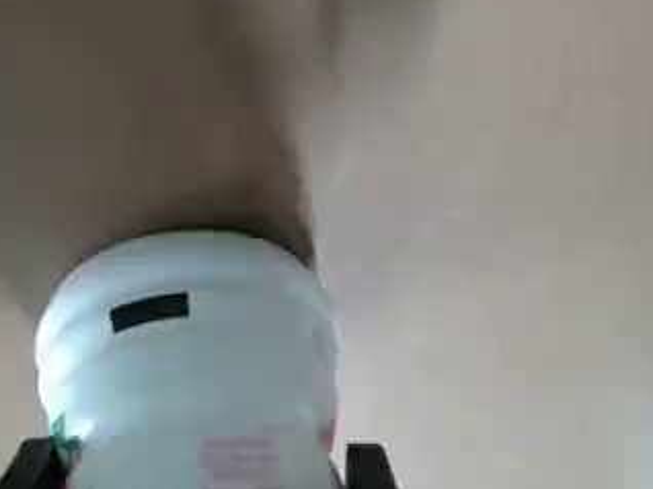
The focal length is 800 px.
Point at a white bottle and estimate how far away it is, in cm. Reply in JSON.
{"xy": [189, 344], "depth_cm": 13.8}
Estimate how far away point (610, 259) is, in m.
0.191
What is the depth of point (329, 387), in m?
0.149
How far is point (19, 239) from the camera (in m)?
0.149
